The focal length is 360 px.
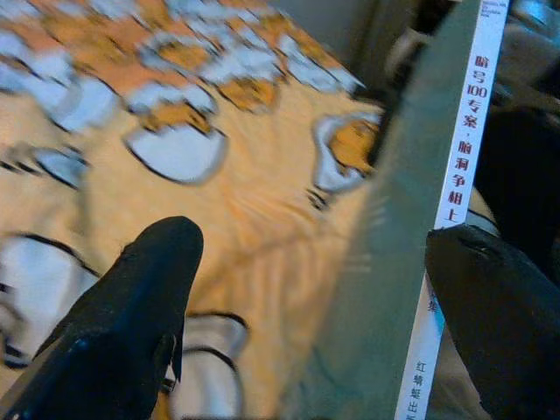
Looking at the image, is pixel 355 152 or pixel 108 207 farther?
pixel 355 152

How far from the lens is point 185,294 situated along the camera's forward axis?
9.1 cm

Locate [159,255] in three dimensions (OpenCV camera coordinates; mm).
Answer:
(-27, 10, 76)

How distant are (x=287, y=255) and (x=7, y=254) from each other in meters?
0.277

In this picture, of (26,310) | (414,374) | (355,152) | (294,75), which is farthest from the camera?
(294,75)

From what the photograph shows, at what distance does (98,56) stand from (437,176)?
703 millimetres

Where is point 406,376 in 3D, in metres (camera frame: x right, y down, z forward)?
(0.033, 0.044, 0.094)

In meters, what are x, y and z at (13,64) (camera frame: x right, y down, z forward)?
(-0.436, -0.235, 0.568)

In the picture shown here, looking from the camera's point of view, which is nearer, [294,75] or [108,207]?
[108,207]

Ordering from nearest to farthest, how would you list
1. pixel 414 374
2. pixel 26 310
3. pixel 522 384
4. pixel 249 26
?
pixel 522 384, pixel 414 374, pixel 26 310, pixel 249 26

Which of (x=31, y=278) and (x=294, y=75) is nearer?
(x=31, y=278)

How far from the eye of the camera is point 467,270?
0.267 feet

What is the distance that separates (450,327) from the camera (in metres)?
0.084

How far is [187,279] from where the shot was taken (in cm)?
9.1

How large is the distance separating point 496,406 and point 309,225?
38.9 cm

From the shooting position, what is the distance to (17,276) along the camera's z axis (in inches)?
12.43

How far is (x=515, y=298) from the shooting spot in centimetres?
6.7

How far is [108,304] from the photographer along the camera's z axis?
0.202ft

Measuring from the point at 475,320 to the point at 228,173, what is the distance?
432 millimetres

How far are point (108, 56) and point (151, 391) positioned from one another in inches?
28.34

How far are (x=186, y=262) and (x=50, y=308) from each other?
29.4 cm

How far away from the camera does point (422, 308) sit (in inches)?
3.91

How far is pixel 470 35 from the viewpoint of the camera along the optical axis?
0.387 ft
